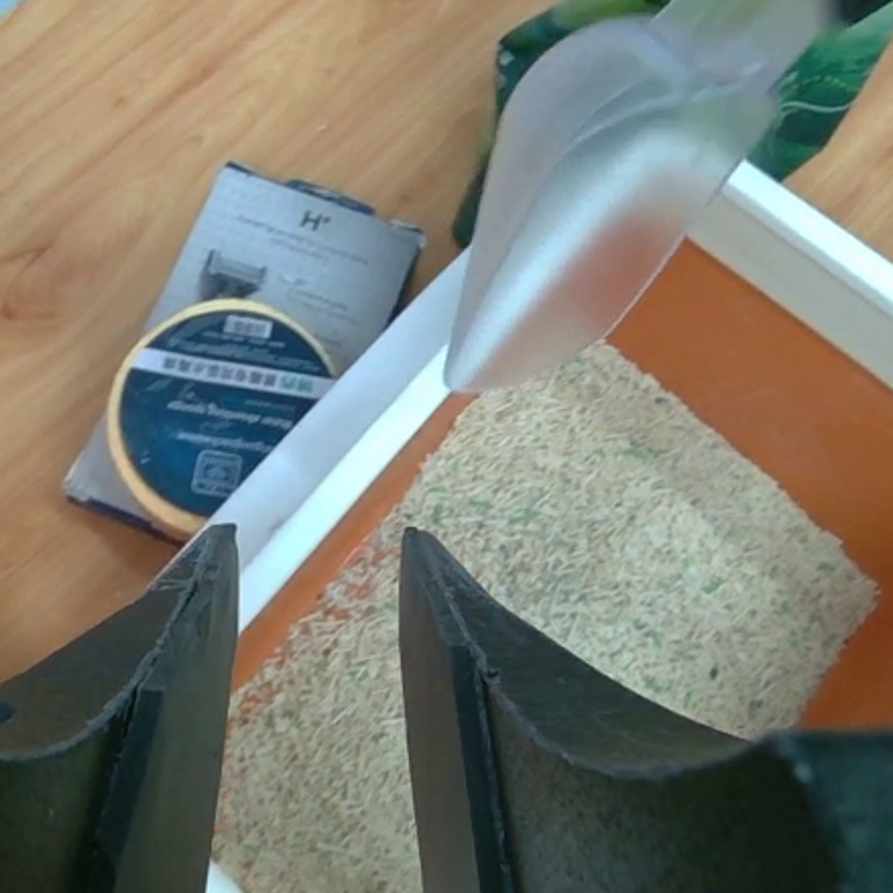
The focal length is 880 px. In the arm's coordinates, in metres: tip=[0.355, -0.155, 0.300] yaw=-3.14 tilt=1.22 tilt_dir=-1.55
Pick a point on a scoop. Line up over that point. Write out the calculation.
Scoop: at (641, 108)
Spot straight below the gripper: (334, 675)
Gap right in the picture ≈ 0.066 m
Gap up in the picture ≈ 0.093 m
Picture right, in the arm's axes = (cos(yaw), sin(yaw)) = (cos(-3.14), sin(-3.14)) = (-1.000, -0.002)
Picture up, in the arm's axes = (-sin(yaw), cos(yaw)) = (0.002, -1.000)
Move = gap right · picture right + gap up · picture up = 0.066 · (-1.000, -0.002) + 0.093 · (0.002, -1.000) = (-0.066, -0.093) m
New position = tip + move = (0.355, -0.155) + (-0.066, -0.093) = (0.289, -0.248) m
Length of the move = √((-0.066)² + (-0.093)²) = 0.114 m
Lined up already (within 0.02 m)? 0.114 ≥ 0.02, so no
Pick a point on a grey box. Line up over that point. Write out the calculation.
Grey box: at (293, 247)
Spot straight below the gripper: (334, 675)
Gap right in the picture ≈ -0.022 m
Gap up in the picture ≈ 0.210 m
Picture right, in the arm's axes = (cos(yaw), sin(yaw)) = (cos(-3.14), sin(-3.14)) = (-1.000, -0.002)
Picture up, in the arm's axes = (-sin(yaw), cos(yaw)) = (0.002, -1.000)
Move = gap right · picture right + gap up · picture up = -0.022 · (-1.000, -0.002) + 0.210 · (0.002, -1.000) = (0.022, -0.210) m
New position = tip + move = (0.355, -0.155) + (0.022, -0.210) = (0.377, -0.365) m
Length of the move = √(0.022² + (-0.210)²) = 0.211 m
Lined up already (within 0.02 m)? 0.211 ≥ 0.02, so no
